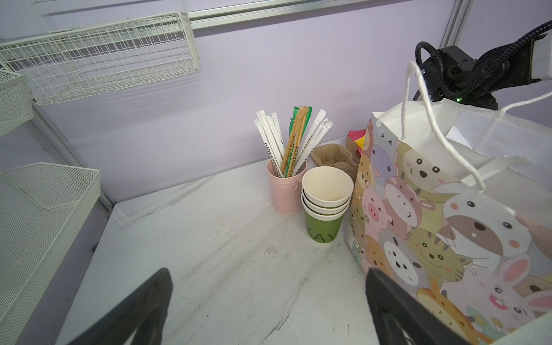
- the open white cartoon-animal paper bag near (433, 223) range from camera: 7.2 inches
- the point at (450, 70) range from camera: 12.6 inches
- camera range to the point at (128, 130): 20.9 inches
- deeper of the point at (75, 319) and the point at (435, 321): The point at (75, 319)
